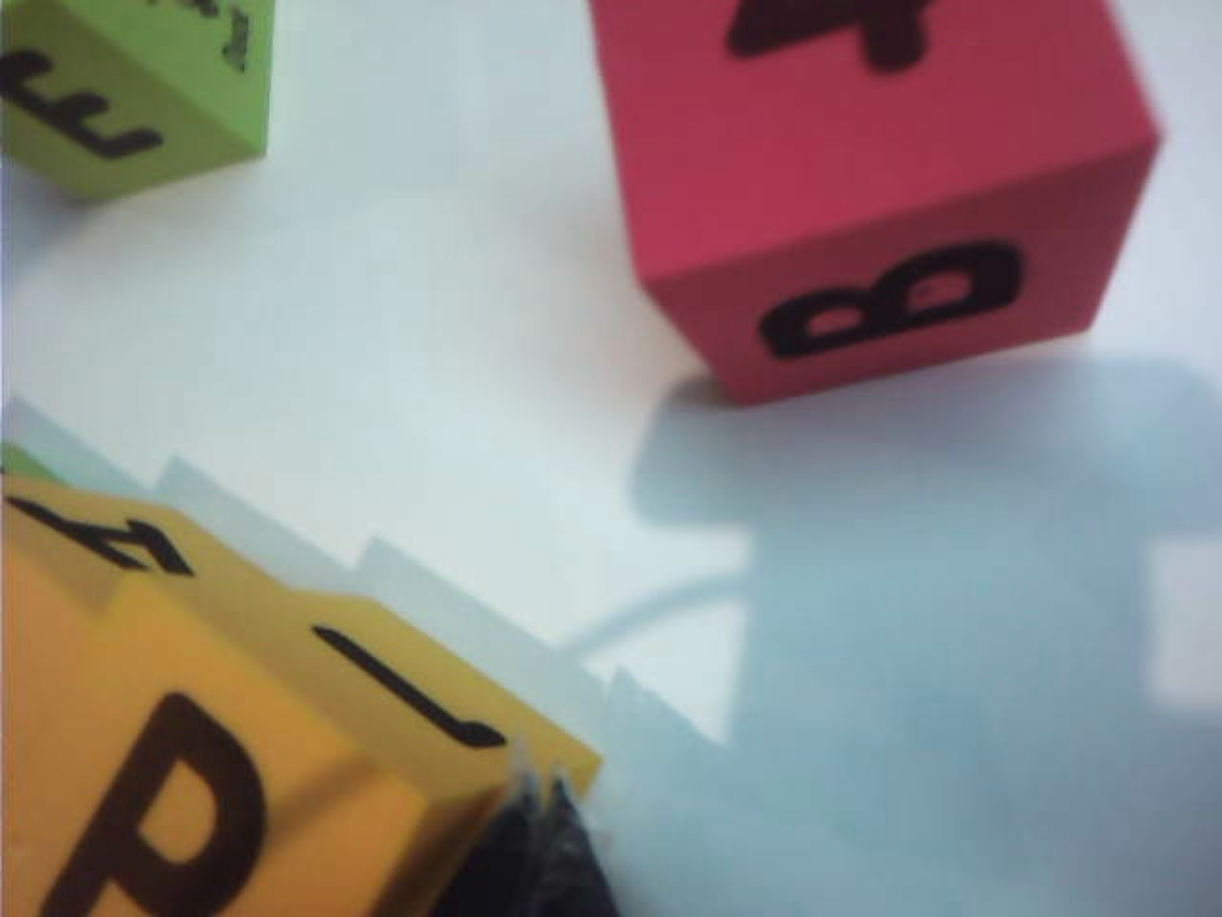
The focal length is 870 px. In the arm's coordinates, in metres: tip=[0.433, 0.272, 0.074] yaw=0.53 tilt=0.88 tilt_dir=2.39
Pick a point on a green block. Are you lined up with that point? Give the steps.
Green block: pixel (128, 94)
Where the gripper would land if lowered straight down: (646, 771)
Offset right in the picture ≈ -0.095 m
Offset up in the picture ≈ 0.119 m
Picture right, in the arm's axes = (cos(yaw), sin(yaw)) = (cos(0.53), sin(0.53)) = (0.863, 0.506)
Picture up, in the arm's axes = (-sin(yaw), cos(yaw)) = (-0.506, 0.863)
Move = offset right × picture right + offset up × picture up = -0.095 × (0.863, 0.506) + 0.119 × (-0.506, 0.863) = (-0.142, 0.055) m
Target = tip + move = (0.433, 0.272) + (-0.142, 0.055) = (0.291, 0.327) m
Length of the move = √((-0.142)² + 0.055²) = 0.152 m
Lined up (within 0.02 m)? 0.152 ≥ 0.02, so no
